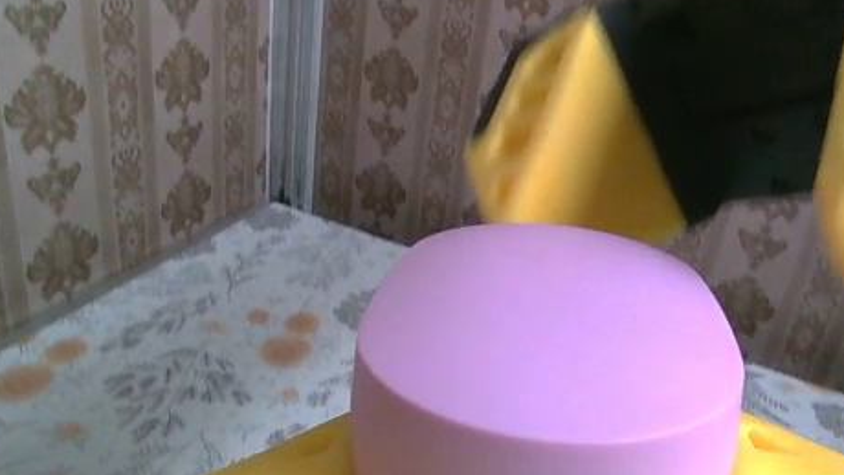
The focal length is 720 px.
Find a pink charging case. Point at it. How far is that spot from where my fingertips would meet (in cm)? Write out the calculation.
Where the fingertips would meet: at (539, 451), depth ≈ 9.4 cm
Pink charging case: at (549, 380), depth ≈ 6.2 cm
Ahead = object depth - fingertip depth = 6.2 - 9.4 = -3.2 cm
Right of the fingertips ≈ 0.0 cm
Down from the fingertips ≈ -1.8 cm
Straight-line distance = √(ahead² + right² + down²) = √((-3.2)² + 0.0² + (-1.8)²) = 3.7 cm
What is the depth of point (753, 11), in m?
0.160
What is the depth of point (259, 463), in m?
0.078
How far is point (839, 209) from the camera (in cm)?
9.0
